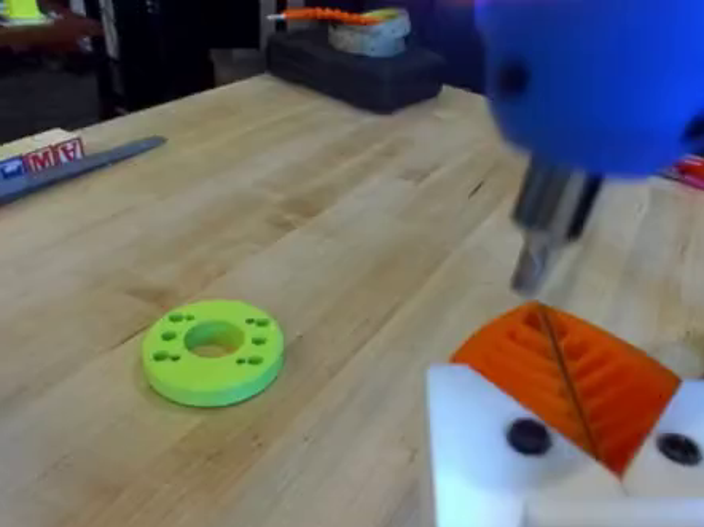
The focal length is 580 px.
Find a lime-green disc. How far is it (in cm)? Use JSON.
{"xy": [215, 341], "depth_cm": 40.2}
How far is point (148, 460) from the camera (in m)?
0.325
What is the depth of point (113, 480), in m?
0.312
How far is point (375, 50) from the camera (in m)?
0.832
